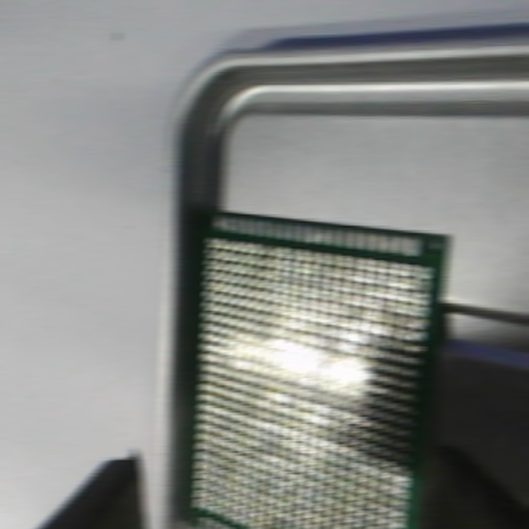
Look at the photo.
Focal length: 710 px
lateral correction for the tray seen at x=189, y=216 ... left
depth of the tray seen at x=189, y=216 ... 6 inches
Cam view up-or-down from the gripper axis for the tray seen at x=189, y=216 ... up
